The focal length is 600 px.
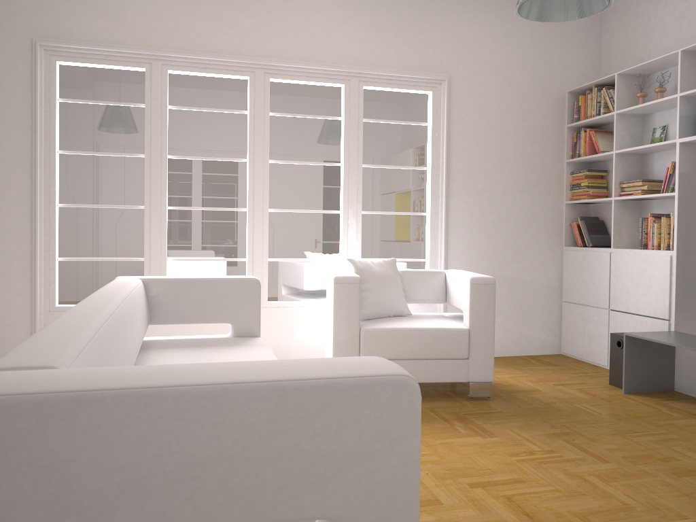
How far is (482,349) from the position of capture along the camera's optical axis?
4026 mm

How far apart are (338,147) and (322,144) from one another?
138 millimetres

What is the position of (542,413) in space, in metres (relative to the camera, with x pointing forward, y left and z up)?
(3.78, -1.22, -1.04)

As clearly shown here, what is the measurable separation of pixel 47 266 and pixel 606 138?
4759 mm

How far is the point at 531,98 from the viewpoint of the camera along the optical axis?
556 cm

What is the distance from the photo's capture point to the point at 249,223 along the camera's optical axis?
4.92 m

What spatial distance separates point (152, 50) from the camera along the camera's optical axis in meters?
4.66

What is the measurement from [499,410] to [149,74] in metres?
3.56

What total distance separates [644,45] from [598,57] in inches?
21.9

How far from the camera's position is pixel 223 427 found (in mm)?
1026

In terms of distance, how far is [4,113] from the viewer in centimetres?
442

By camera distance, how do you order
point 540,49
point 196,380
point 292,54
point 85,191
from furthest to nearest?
point 540,49
point 292,54
point 85,191
point 196,380

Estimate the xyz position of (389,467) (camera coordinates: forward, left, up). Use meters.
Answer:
(1.11, -0.08, -0.40)

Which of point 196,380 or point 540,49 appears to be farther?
point 540,49

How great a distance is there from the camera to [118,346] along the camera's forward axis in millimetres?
1854

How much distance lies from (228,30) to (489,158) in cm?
251

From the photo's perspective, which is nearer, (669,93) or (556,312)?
(669,93)

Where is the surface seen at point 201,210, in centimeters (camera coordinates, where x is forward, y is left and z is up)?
(486, 118, 31)

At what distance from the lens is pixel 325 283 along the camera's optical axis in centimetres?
514

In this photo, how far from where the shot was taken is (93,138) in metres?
4.63

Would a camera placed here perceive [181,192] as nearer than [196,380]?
No

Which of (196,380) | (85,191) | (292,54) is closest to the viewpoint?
(196,380)

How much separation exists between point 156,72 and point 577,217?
3.95 m
